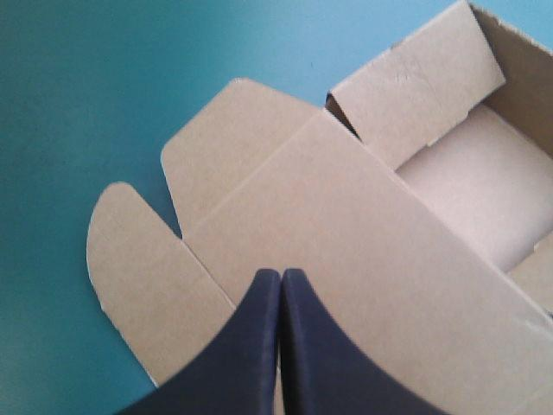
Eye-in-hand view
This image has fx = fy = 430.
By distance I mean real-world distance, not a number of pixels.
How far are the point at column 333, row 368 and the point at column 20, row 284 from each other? Somewhere around 417 millimetres.
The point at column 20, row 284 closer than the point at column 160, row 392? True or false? False.
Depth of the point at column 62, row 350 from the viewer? I'd estimate 380 millimetres.
